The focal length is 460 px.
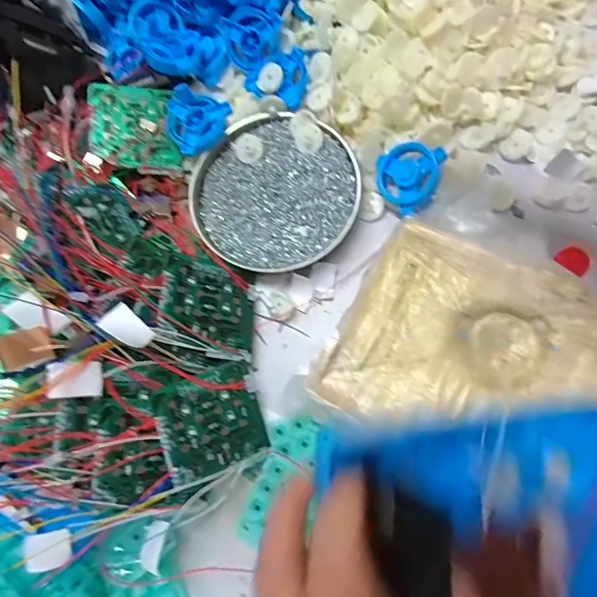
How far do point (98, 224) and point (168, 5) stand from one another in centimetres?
22.6

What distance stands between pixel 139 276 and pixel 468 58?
0.30m

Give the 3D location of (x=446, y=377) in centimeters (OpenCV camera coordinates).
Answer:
(10.1, 5.4, 31.3)

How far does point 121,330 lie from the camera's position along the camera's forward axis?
28.7 cm

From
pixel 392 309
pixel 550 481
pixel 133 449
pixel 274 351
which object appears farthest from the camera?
pixel 274 351

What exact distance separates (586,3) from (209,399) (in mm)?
451

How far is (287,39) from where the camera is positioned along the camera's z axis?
394mm

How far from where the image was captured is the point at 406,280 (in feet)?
1.10

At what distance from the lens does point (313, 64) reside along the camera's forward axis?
38.3 cm

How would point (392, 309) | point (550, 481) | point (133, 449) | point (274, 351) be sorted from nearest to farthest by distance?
point (550, 481) < point (133, 449) < point (392, 309) < point (274, 351)

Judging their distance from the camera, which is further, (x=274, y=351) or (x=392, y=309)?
(x=274, y=351)

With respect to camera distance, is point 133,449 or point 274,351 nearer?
point 133,449

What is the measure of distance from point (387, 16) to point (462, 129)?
0.11m

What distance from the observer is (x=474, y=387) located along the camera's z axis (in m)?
0.31

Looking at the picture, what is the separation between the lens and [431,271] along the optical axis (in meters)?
0.33

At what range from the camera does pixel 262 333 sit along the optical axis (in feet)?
1.21

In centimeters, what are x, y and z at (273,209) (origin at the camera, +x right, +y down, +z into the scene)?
(-2.1, -7.5, 38.8)

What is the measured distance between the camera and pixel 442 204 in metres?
0.36

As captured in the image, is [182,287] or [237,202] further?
[237,202]

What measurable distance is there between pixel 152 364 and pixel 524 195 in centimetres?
30.8

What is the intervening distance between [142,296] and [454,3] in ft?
1.07

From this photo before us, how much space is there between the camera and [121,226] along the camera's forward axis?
1.141ft

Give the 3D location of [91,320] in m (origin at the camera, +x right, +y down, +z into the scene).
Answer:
(-0.131, 0.014, 0.292)
